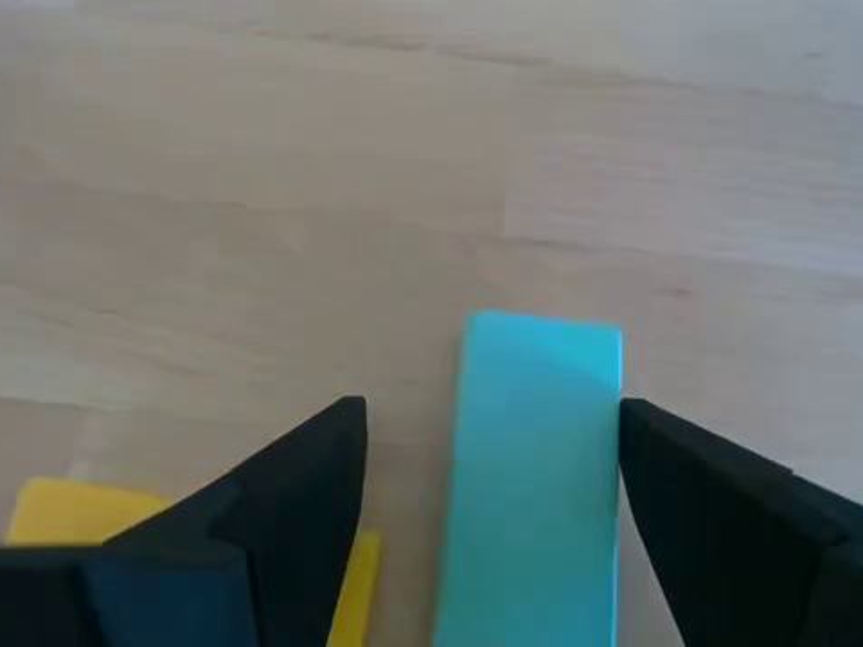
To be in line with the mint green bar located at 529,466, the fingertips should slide 0.4 cm right.
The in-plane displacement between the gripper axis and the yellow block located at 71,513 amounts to 7.7 cm left and 1.3 cm down.
